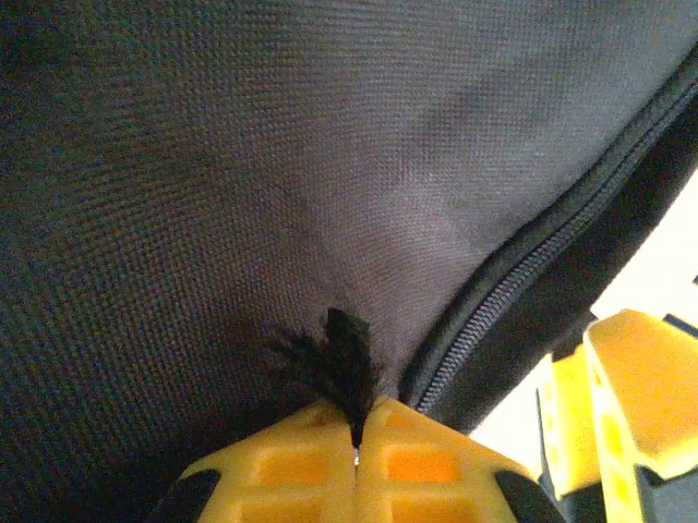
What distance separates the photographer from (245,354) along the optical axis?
0.079 metres

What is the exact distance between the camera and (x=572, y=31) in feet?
0.296

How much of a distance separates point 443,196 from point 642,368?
0.197 feet

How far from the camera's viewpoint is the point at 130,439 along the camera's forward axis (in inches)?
2.65

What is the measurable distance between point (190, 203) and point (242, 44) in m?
0.024

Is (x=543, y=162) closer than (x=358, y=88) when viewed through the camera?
No

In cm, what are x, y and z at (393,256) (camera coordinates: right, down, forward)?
(1.1, -0.2, 9.9)

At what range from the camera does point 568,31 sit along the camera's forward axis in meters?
0.090

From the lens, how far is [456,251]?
0.358ft

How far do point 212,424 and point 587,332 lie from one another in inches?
3.66

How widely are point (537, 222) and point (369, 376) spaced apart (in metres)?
0.065

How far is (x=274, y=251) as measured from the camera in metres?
0.077

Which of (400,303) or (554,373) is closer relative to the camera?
(400,303)

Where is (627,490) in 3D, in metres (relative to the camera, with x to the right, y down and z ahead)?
(0.061, 0.049, 0.092)

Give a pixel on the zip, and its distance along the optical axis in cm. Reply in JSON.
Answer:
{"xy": [513, 278], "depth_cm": 11.5}

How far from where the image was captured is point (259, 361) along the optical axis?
81 millimetres

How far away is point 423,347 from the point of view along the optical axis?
4.59 inches

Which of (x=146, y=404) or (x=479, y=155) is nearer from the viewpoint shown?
(x=146, y=404)
